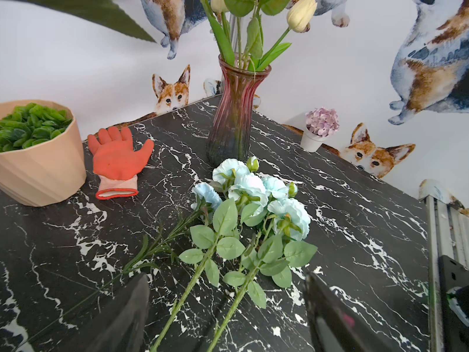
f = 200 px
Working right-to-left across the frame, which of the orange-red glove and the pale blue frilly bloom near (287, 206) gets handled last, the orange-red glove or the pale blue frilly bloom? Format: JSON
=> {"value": "the orange-red glove"}
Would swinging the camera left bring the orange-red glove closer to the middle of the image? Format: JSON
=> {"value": "yes"}
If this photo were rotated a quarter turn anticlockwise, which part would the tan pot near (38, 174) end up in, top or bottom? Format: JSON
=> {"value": "bottom"}
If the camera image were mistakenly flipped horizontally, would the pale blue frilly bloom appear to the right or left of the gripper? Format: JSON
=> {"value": "left"}
